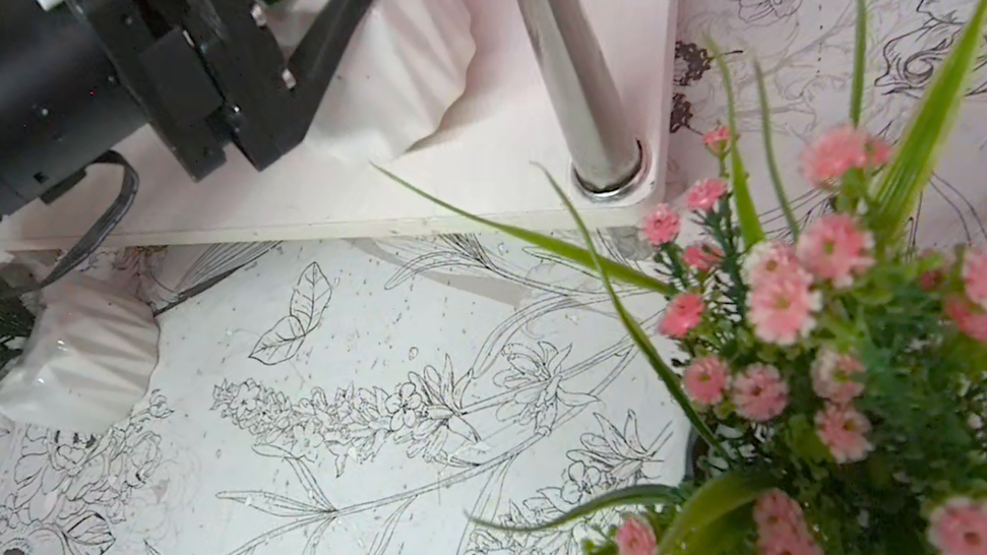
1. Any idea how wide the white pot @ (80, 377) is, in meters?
approximately 0.078m
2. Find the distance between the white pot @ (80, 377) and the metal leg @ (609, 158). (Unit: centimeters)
approximately 33.0cm
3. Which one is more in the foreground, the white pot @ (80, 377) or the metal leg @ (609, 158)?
the metal leg
